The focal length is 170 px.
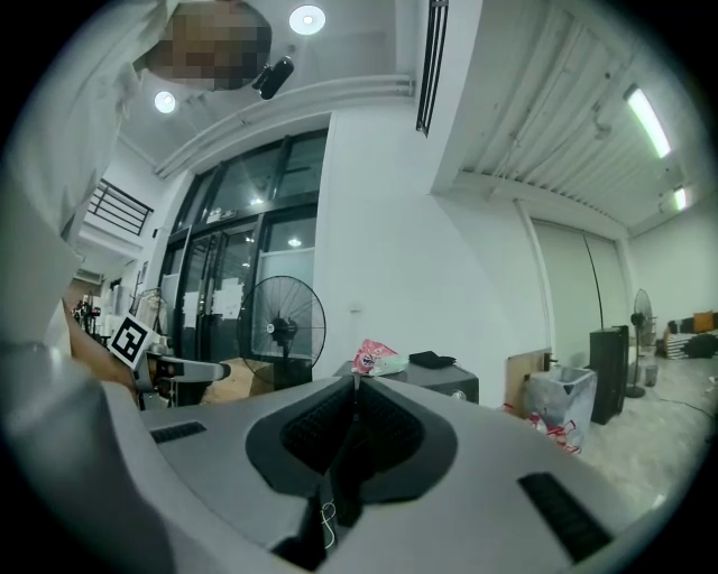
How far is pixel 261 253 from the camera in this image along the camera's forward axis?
2013 millimetres

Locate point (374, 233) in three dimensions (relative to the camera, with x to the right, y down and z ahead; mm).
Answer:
(137, -513, 1543)

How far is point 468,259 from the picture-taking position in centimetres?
142.2

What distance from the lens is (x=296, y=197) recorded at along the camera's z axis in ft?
6.593

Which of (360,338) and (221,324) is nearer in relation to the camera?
(360,338)

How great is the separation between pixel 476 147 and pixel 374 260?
1.605 meters

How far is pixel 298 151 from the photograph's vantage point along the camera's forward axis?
8.208 ft

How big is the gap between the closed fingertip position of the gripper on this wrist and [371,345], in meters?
0.808

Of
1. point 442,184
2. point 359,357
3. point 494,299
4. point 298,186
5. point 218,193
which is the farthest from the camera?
point 218,193

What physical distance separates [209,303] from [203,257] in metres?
0.784

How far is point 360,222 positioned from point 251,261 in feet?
4.716

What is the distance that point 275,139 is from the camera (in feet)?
8.276

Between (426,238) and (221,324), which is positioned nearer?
(426,238)

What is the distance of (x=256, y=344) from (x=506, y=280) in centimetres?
275.6

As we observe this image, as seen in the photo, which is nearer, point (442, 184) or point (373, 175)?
point (442, 184)

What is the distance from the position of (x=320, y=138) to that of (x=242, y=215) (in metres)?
2.066

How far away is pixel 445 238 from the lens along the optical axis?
1.481 m

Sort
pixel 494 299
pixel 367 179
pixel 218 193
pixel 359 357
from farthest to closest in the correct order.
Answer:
pixel 218 193, pixel 367 179, pixel 494 299, pixel 359 357

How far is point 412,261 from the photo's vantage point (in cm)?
146.0

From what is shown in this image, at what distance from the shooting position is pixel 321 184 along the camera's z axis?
172.6 centimetres

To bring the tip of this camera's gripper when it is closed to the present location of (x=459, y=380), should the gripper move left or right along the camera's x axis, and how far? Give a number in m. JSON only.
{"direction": "right", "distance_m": 0.381}

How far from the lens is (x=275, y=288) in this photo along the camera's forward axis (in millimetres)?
1470

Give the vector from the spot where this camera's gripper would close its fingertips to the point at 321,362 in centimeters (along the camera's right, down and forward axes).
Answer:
(-31.6, 57.7, 124.2)

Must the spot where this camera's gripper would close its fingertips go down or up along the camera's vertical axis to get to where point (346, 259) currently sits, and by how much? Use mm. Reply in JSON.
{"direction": "up", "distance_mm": 314}

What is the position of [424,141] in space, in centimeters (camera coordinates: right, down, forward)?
(88.1, -198.8, 178.4)

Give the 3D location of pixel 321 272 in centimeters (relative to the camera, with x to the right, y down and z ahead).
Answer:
(-34.4, -13.9, 150.1)

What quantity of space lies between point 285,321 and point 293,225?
1487mm
